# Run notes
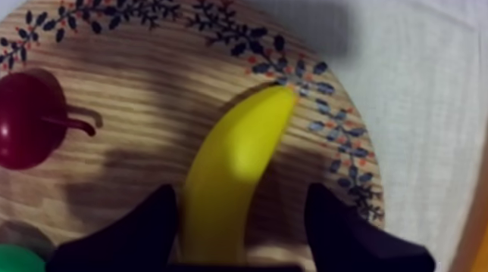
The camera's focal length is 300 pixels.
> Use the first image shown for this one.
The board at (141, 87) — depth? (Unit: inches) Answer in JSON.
{"result_in": 5.3}
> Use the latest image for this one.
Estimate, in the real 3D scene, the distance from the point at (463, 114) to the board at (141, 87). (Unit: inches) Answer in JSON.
{"result_in": 7.6}
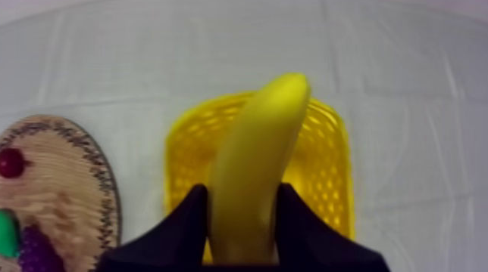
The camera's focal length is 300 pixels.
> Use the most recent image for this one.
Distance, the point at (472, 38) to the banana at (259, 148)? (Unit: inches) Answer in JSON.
{"result_in": 24.1}
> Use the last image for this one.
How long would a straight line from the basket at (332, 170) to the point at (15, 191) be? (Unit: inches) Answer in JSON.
{"result_in": 18.2}
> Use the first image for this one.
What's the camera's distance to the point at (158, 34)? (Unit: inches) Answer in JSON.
{"result_in": 5.0}
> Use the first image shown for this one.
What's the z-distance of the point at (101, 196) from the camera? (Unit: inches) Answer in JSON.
{"result_in": 5.6}
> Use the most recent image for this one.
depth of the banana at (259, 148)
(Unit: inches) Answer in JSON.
{"result_in": 4.7}
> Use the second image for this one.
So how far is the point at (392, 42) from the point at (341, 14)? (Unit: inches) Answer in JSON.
{"result_in": 3.9}
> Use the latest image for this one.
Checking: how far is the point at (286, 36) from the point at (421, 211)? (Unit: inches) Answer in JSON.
{"result_in": 13.3}
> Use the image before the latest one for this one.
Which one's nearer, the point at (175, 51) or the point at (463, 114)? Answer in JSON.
{"result": "point at (175, 51)"}
